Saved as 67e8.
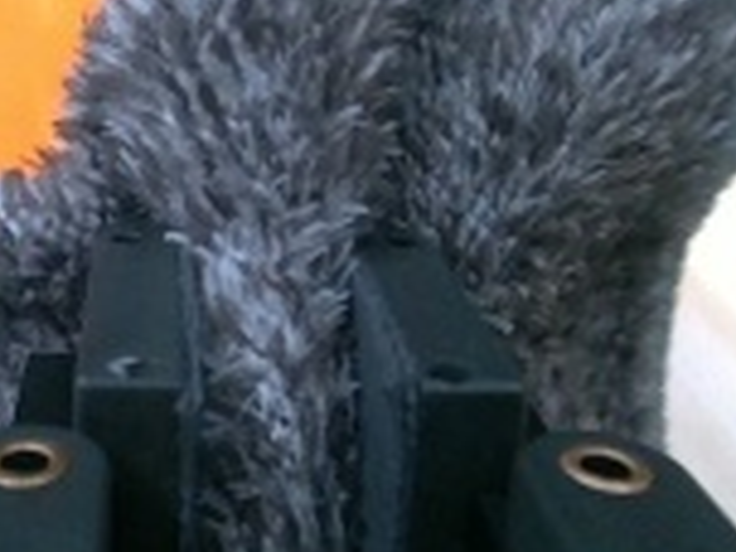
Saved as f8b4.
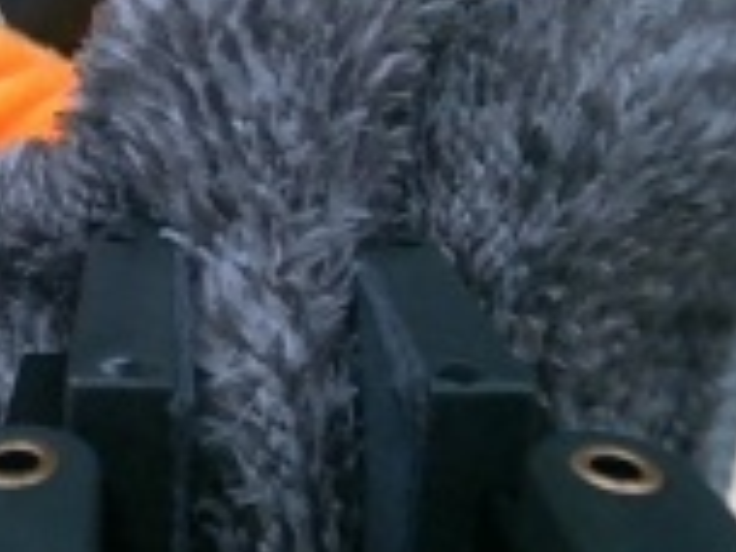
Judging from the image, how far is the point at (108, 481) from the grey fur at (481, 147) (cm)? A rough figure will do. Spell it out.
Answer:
four centimetres
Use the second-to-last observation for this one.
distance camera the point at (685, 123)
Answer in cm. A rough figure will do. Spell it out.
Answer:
ten centimetres
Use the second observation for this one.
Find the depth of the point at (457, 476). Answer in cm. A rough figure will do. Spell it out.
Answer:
eight centimetres
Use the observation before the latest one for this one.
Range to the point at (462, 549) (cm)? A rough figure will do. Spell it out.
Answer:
eight centimetres
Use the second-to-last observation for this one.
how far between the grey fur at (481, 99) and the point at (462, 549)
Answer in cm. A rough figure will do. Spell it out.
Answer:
four centimetres
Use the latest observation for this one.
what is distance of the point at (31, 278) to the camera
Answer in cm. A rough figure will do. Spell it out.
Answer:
nine centimetres
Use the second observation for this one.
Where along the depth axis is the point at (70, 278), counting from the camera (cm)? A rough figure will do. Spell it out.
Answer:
nine centimetres
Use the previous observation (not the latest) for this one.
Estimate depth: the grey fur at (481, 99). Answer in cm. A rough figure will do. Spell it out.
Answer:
nine centimetres
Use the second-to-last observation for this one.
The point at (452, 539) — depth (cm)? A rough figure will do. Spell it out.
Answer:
eight centimetres
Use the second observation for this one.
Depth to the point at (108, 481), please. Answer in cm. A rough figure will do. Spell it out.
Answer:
seven centimetres
